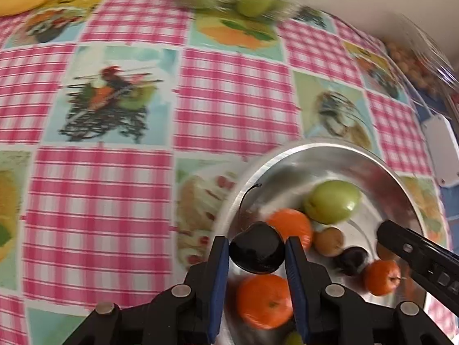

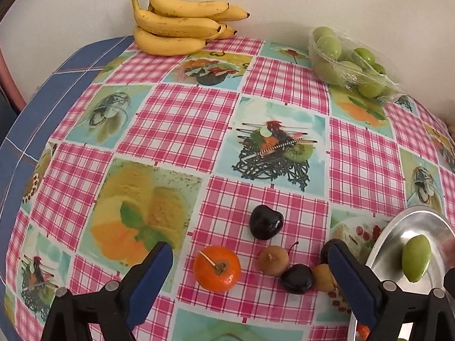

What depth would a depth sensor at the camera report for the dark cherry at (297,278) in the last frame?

15 cm.

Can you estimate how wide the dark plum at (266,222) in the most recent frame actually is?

3 cm.

